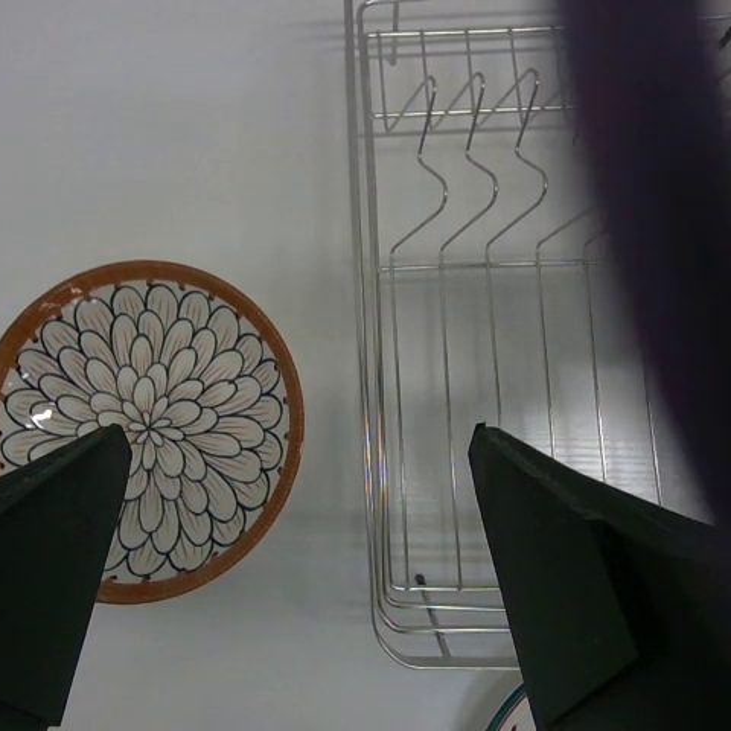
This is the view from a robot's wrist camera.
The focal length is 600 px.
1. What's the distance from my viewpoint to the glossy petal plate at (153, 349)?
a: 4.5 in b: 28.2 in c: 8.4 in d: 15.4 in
d
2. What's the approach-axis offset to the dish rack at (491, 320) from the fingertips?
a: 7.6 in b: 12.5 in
a
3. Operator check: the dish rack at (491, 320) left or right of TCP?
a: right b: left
a
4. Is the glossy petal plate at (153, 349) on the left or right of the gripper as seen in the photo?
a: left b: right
a
